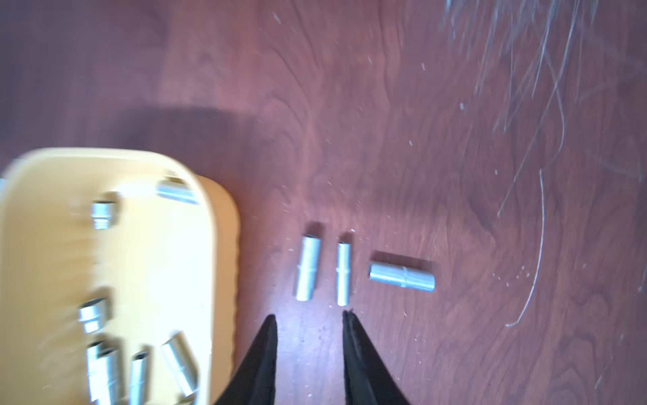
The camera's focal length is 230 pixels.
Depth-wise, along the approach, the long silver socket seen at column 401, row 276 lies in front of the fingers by 69 millimetres.
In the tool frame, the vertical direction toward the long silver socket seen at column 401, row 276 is down.
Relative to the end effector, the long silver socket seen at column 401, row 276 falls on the right.
